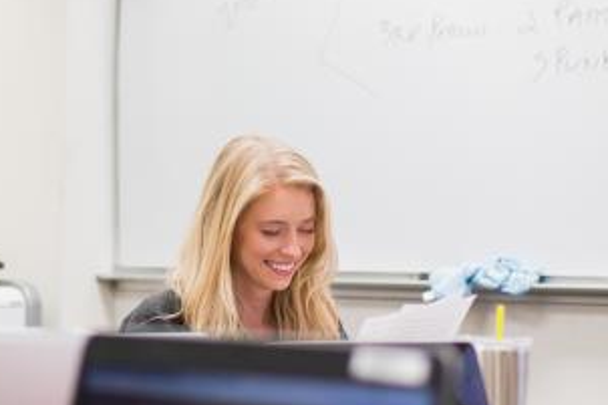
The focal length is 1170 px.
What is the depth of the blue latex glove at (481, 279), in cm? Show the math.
Opposite edges: (428, 281), (541, 273)
Physical span ≈ 22.9 cm
Apparent span = sqrt((541 - 428)^2 + (281 - 273)^2) = 113 px
Depth = focal length * physical span / apparent span = 1170 * 22.9 / 113 = 237.1 cm
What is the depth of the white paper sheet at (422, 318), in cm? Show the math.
Opposite edges: (359, 327), (466, 317)
Physical span ≈ 11.5 cm
Apparent span = sqrt((466 - 359)^2 + (327 - 317)^2) = 107 px
Depth = focal length * physical span / apparent span = 1170 * 11.5 / 107 = 125.7 cm
